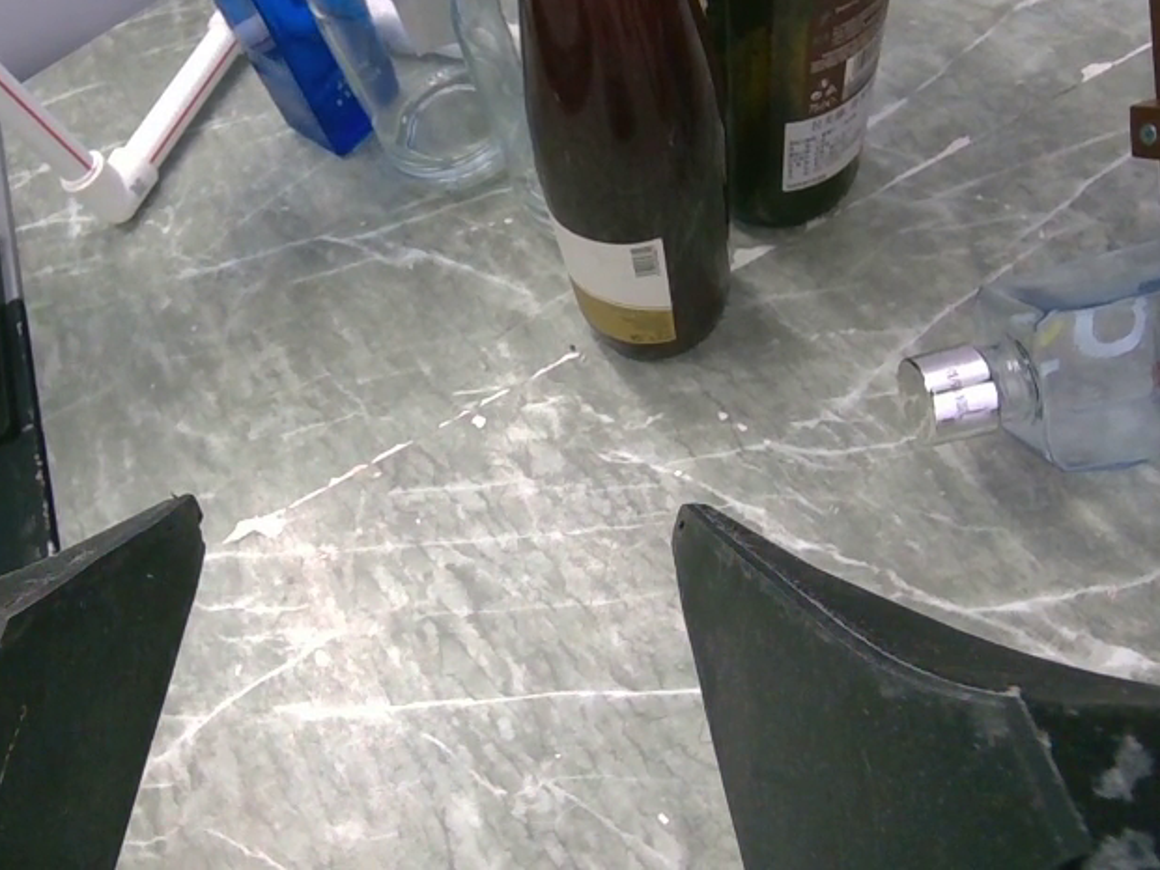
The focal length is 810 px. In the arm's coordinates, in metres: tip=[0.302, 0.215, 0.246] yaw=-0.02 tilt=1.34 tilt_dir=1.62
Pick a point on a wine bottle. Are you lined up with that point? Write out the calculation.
Wine bottle: pixel (798, 21)
Where the gripper would land if lowered straight down: (612, 693)
Error right in the image: about 0.108 m
Error up in the image: about 0.220 m
Image right, in the arm's axes = (cos(yaw), sin(yaw)) = (cos(-0.02), sin(-0.02)) = (1.000, -0.020)
Image up, in the arm's axes = (-sin(yaw), cos(yaw)) = (0.020, 1.000)
Move = error right * image right + error up * image up = 0.108 * (1.000, -0.020) + 0.220 * (0.020, 1.000) = (0.112, 0.218) m
Goal = tip + move = (0.302, 0.215) + (0.112, 0.218) = (0.414, 0.433) m
Length of the move = sqrt(0.112^2 + 0.218^2) = 0.245 m
Lined up (within 0.02 m)? 0.245 >= 0.02, so no
